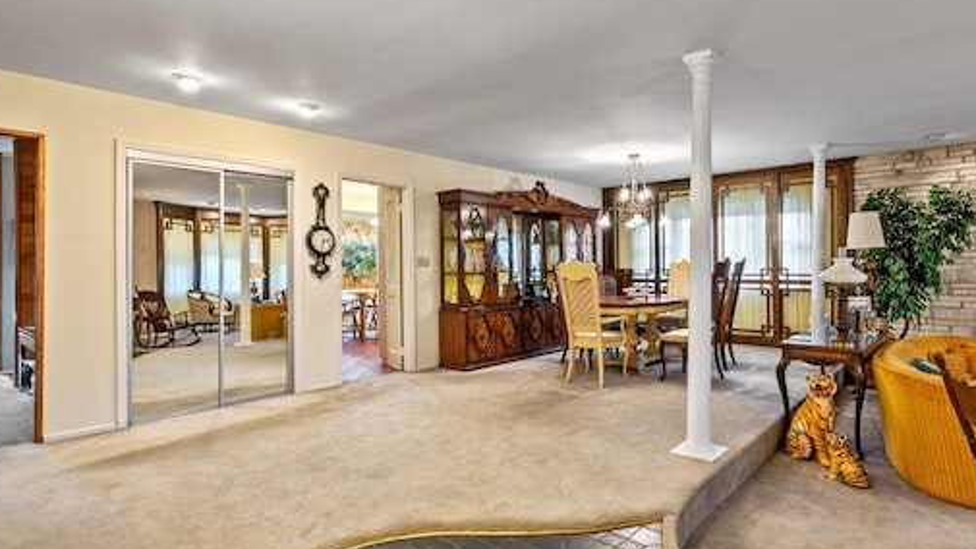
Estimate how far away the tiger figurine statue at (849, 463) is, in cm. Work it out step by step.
Edge pixels: (833, 430), (860, 489)
Physical size ≈ 39.4 cm
Apparent size = √((860 − 833)² + (489 − 430)²) = 65 px
Focal length ≈ 530 px
Depth = focal length × physical size / apparent size = 530 × 39.4 / 65 = 321.3 cm
